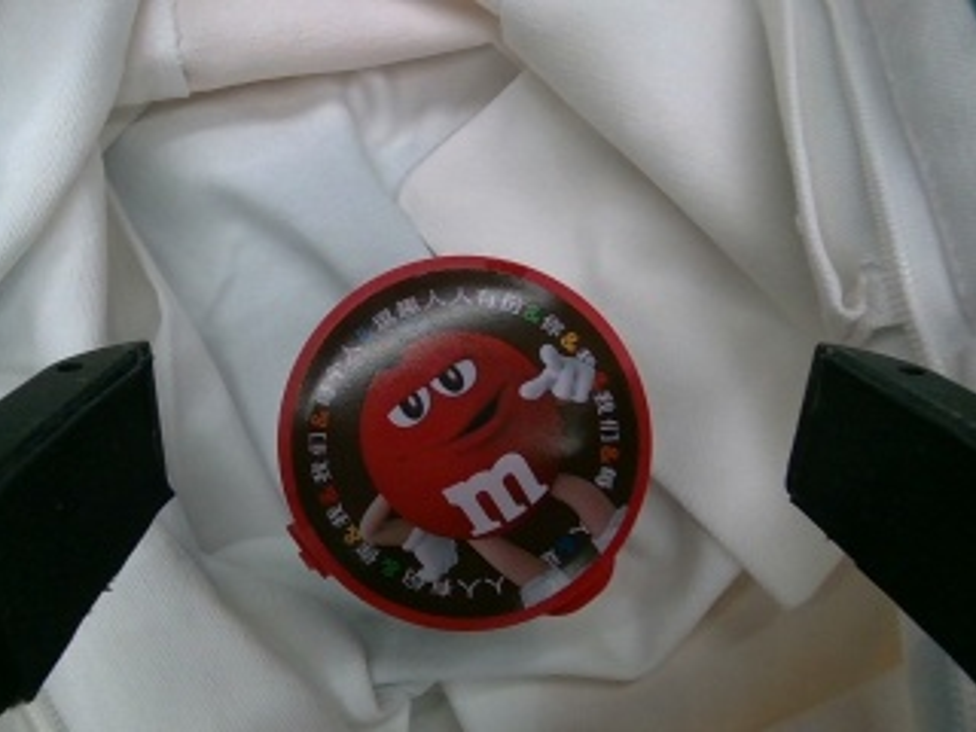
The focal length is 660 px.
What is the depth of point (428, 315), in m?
0.11
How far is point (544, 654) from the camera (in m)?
0.15
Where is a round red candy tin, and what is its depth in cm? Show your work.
Location: (468, 440)
Edges: (466, 257), (466, 629)
Apparent span = 629 - 257 = 372 px
Real span ~ 6.3 cm
Distance from the camera = focal length * real span / apparent span = 660 * 6.3 / 372 = 11.2 cm
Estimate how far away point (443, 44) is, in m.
0.18
